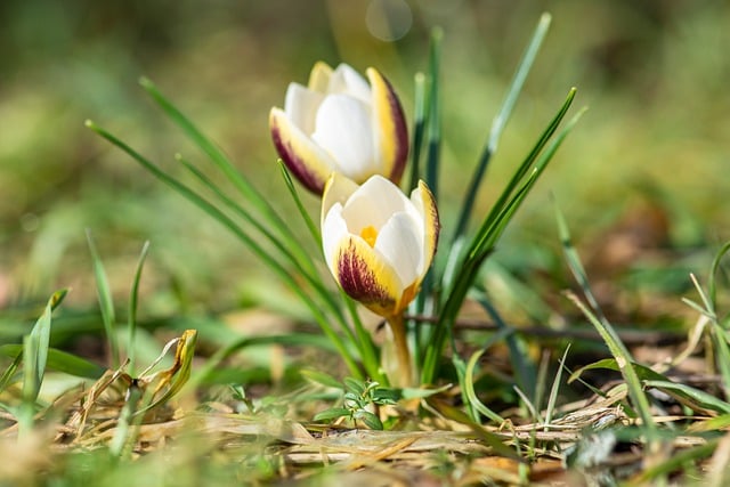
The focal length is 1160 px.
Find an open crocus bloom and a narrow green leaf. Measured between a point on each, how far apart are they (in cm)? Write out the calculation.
Open crocus bloom: pixel (379, 240), depth ≈ 27.5 cm
Narrow green leaf: pixel (494, 234), depth ≈ 29.9 cm
Offset across the image ≈ 3.0 cm
Depth offset = 29.9 - 27.5 = 2.4 cm
Distance = √(offset across the image² + depth offset²) = √(3.0² + 2.4²) = 3.8 cm
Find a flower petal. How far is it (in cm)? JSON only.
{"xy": [388, 127], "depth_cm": 30.0}
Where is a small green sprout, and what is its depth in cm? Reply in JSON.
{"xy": [361, 403], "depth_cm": 28.5}
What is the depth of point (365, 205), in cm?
28.8
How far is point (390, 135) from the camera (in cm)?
30.1
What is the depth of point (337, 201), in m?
0.29
